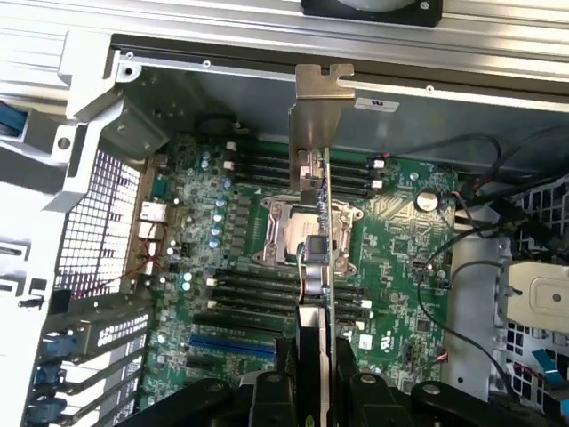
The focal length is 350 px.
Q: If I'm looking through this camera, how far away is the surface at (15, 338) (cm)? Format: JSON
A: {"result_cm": 19.9}
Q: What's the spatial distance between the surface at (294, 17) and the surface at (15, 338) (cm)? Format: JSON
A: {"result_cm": 40.3}
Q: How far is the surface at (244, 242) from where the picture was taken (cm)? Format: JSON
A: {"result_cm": 35.3}
